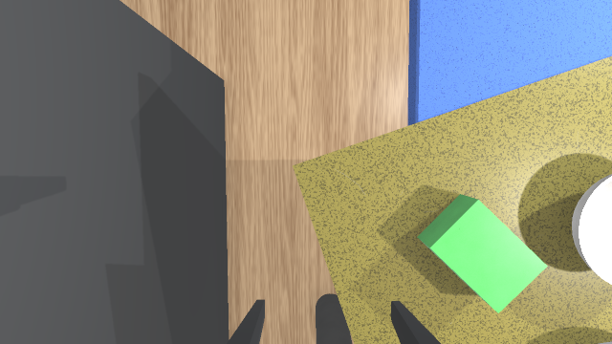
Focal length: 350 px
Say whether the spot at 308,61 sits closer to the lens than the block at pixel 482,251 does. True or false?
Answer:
False
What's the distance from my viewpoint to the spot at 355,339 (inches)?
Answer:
Somewhere near 12.3 inches.
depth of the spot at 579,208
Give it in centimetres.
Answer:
Around 27.3 centimetres.
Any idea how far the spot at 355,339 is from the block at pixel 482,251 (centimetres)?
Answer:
Roughly 13.3 centimetres in a straight line.
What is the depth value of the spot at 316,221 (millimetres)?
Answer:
Roughly 306 millimetres from the viewpoint.
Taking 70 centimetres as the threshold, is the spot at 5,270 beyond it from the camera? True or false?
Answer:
False
